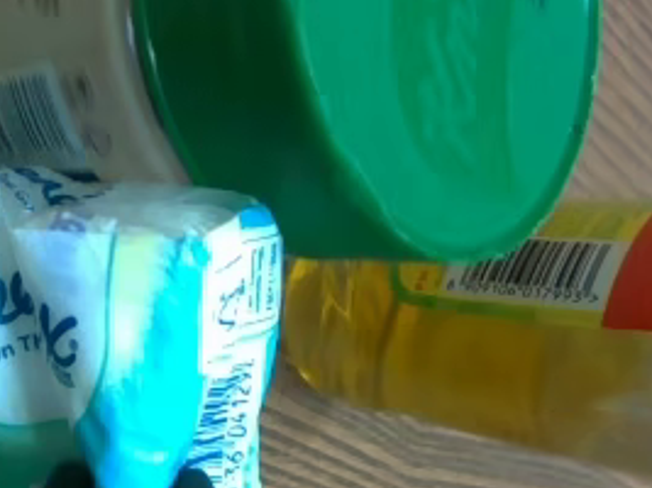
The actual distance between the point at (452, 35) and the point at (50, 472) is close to 68 mm.
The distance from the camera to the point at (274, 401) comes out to 198 mm.
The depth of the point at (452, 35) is 94 mm.
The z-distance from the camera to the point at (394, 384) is 179 mm.
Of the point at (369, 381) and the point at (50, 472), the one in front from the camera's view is the point at (50, 472).
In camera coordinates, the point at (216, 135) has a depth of 87 mm.
